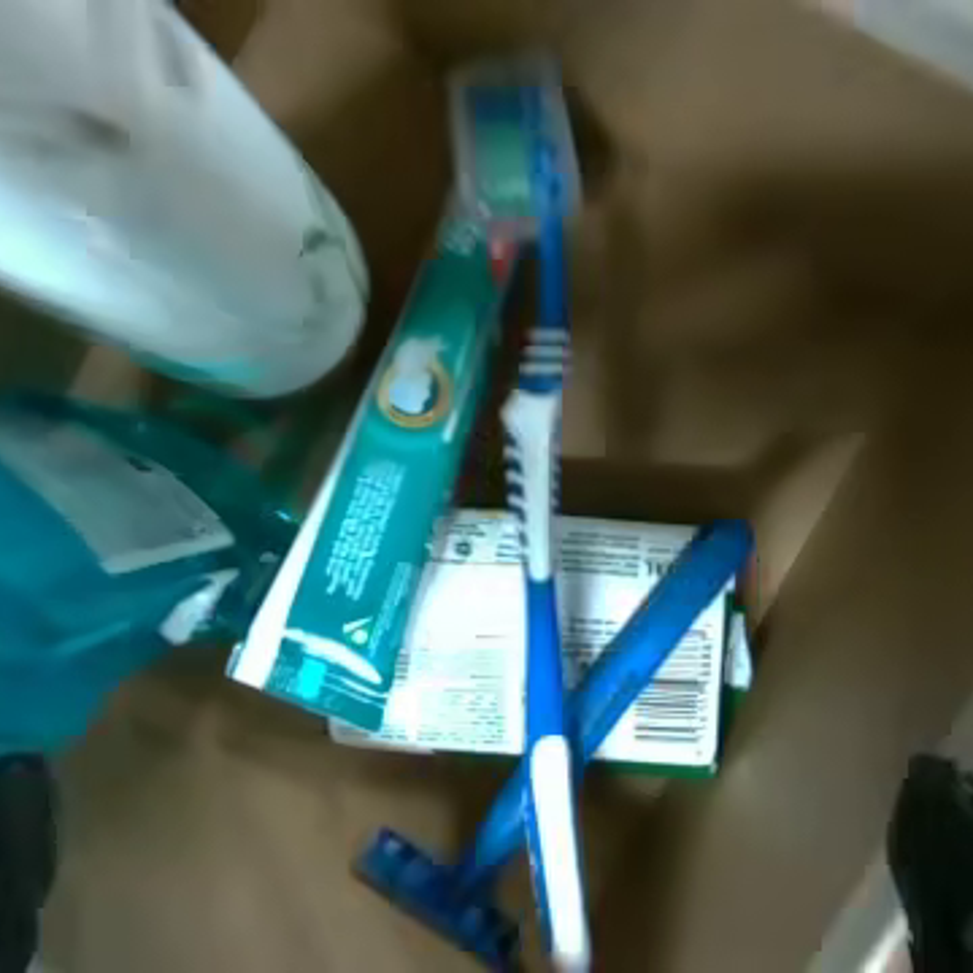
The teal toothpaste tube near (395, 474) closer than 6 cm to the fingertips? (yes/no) No.
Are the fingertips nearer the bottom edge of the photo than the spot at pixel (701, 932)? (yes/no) No.
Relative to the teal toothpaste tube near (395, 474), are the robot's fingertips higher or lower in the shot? Lower.
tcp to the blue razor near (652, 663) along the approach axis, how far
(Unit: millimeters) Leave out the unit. 78
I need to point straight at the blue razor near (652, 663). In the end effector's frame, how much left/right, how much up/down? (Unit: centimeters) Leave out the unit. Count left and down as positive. -3.7, 4.1
